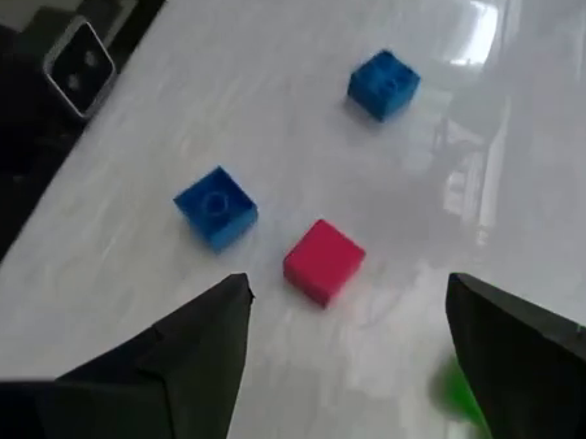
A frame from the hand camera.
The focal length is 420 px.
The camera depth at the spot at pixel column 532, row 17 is 311 millimetres.
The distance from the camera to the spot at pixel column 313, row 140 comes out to 266 millimetres.
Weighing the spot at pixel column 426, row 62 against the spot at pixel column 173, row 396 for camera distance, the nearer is the spot at pixel column 173, row 396.
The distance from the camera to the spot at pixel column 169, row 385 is 59 millimetres.
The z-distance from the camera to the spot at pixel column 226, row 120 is 270 millimetres.
